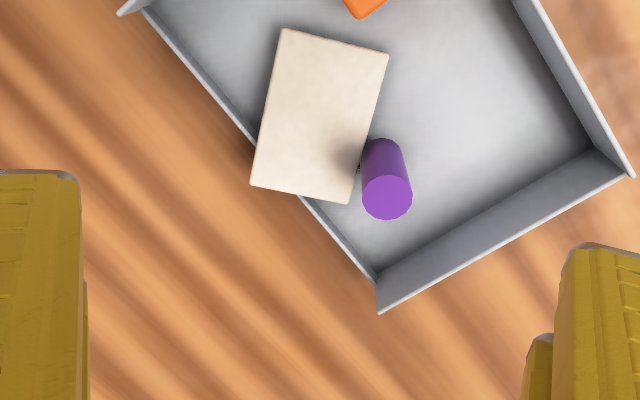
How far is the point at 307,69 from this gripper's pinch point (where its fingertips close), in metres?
0.169

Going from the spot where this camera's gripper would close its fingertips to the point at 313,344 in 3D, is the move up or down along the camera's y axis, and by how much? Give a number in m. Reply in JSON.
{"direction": "down", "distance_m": 0.086}

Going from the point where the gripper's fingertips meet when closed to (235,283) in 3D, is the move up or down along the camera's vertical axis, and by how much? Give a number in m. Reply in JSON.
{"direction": "down", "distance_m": 0.038}

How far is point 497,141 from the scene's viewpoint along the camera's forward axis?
1.034 ft

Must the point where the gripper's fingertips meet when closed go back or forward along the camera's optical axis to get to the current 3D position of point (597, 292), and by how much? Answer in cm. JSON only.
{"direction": "back", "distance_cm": 3.0}

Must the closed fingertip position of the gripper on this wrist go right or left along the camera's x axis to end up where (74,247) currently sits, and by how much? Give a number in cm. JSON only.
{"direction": "left", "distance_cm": 4.8}

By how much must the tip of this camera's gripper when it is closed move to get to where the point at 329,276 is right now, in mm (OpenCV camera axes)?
(7, 32, 223)

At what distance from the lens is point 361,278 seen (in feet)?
1.208

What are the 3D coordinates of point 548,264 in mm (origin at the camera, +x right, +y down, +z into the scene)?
(152, 43, 357)

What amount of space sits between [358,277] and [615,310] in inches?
10.34

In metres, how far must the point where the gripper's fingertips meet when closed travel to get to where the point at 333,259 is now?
0.218

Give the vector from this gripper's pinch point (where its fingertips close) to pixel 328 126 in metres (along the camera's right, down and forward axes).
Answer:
(0.005, -0.062, 0.154)

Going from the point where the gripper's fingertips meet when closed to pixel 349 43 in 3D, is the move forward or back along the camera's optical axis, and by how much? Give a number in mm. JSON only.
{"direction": "forward", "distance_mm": 141}

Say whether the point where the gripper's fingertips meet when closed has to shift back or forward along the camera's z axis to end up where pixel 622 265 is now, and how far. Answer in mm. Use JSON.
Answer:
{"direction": "back", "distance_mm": 19}

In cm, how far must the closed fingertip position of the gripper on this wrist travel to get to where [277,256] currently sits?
22.1

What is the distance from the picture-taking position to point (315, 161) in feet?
1.006

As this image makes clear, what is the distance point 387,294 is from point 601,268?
0.214 metres

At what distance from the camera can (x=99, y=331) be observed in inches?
15.73

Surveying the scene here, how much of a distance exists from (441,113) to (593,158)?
0.293 ft

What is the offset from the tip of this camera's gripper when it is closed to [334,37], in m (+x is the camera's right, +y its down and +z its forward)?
(0.008, -0.109, 0.148)
